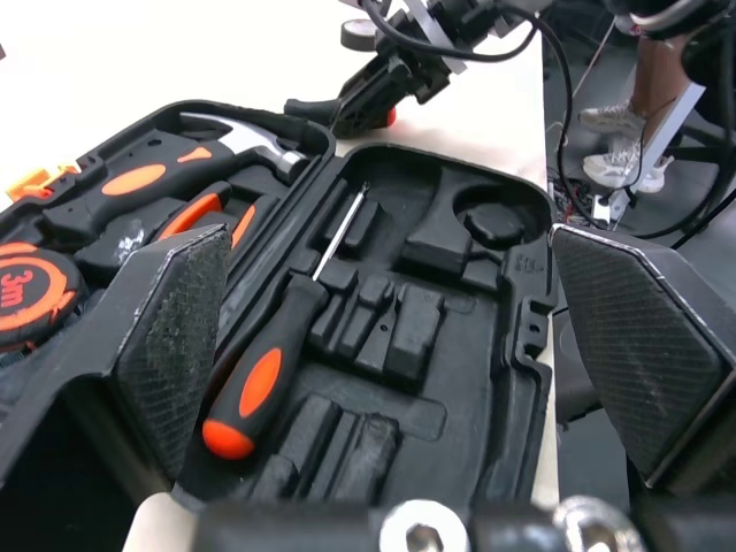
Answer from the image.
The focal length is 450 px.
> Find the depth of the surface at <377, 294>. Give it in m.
0.236 m
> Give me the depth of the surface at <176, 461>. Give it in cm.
7.0 cm
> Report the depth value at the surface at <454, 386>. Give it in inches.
8.6 in
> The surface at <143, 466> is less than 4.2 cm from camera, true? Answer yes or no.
no
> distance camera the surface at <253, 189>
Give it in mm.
285 mm
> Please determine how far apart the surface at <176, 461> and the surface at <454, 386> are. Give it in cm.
16.7 cm
